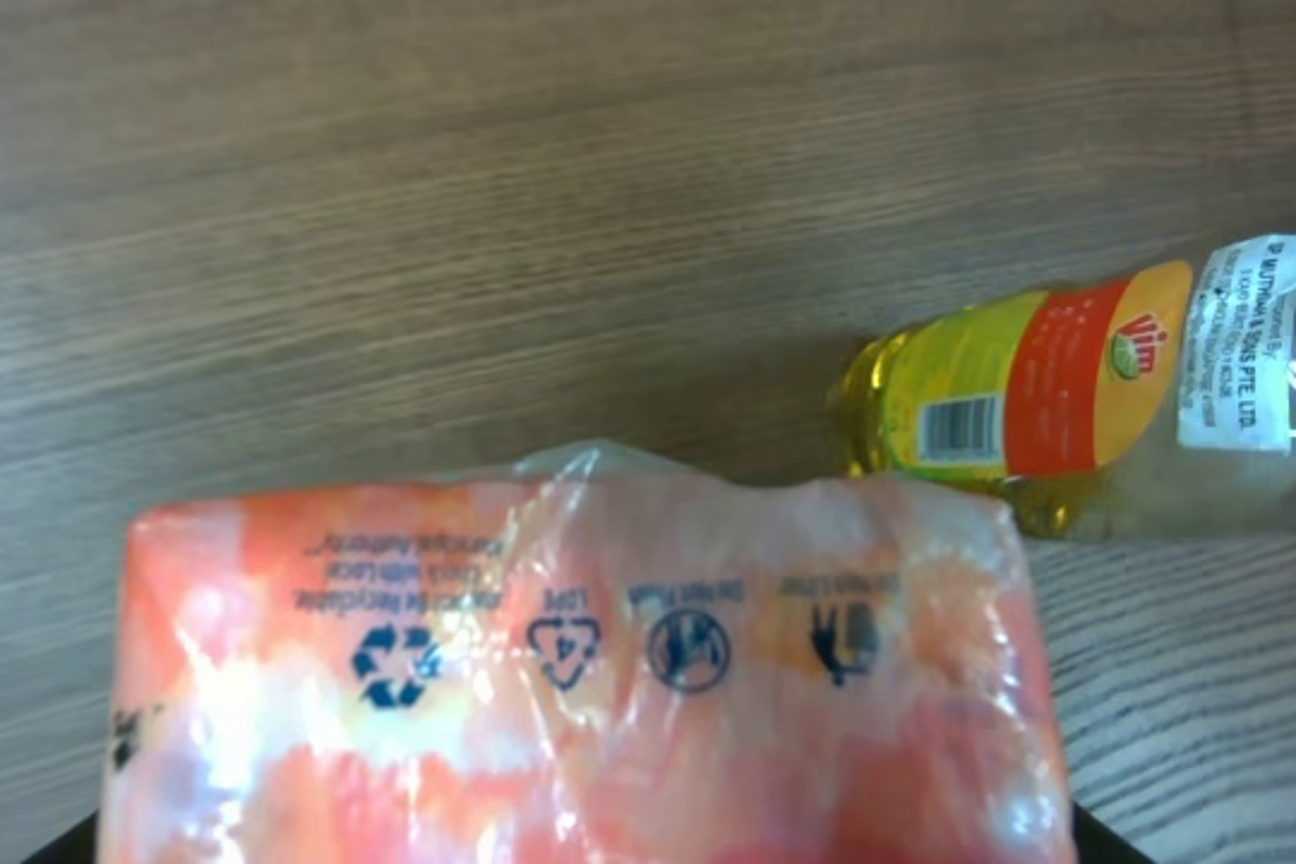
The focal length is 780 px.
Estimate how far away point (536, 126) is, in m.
0.238
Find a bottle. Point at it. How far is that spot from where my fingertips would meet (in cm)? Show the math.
Where the fingertips would meet: pixel (582, 710), depth: about 9.5 cm
Bottle: pixel (1129, 404), depth: about 14.3 cm
Ahead = object depth - fingertip depth = 14.3 - 9.5 = 4.8 cm
Right of the fingertips: about 10.1 cm
Down from the fingertips: about -3.9 cm
Total distance = sqrt(ahead^2 + right^2 + down^2) = sqrt(4.8^2 + 10.1^2 + (-3.9)^2) = 11.8 cm
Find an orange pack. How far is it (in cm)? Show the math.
Position in the image: (606, 668)
Edge pixels: (118, 668), (1045, 668)
Span in pixels = 1045 - 118 = 927 px
Physical span: about 7.0 cm
Depth = focal length * physical span / span in pixels = 780 * 7.0 / 927 = 5.9 cm
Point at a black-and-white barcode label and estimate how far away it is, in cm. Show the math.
Position in the image: (1242, 334)
Edge pixels: (1228, 448), (1259, 239)
Span in pixels = sqrt((1259 - 1228)^2 + (448 - 239)^2) = 211 px
Physical span: about 3.5 cm
Depth = focal length * physical span / span in pixels = 780 * 3.5 / 211 = 12.9 cm
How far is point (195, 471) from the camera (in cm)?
21.5
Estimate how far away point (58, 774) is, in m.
0.205
